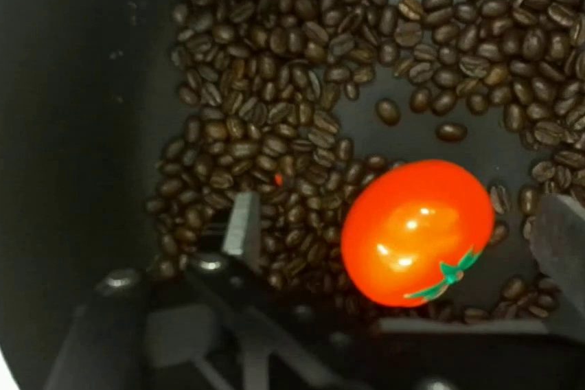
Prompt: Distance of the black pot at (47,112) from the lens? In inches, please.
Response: Roughly 6.6 inches.

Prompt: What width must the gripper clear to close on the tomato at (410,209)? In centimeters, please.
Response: Somewhere near 5.9 centimeters.

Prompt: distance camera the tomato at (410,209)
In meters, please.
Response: Depth: 0.175 meters.

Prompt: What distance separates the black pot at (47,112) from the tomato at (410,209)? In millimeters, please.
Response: Just about 127 millimeters.

